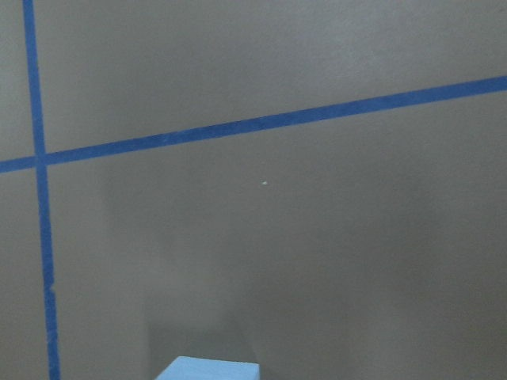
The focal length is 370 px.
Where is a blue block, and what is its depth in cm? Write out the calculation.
Location: (185, 368)
Edge pixels: (167, 368), (258, 368)
Size in pixels = 258 - 167 = 91 px
True size ≈ 6.2 cm
Depth = focal length · true size / size in pixels = 370 · 6.2 / 91 = 25.2 cm
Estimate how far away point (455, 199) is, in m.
0.243
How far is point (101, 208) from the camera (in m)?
0.286
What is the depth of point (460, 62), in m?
0.250
